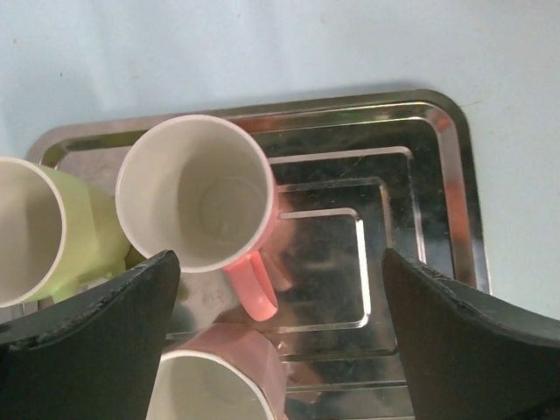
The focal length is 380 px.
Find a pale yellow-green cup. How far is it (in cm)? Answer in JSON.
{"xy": [25, 240], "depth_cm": 26.2}
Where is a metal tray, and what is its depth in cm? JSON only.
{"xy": [368, 152], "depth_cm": 29.1}
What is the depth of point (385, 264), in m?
0.147
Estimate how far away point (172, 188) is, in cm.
25.3
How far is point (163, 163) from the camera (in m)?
0.224
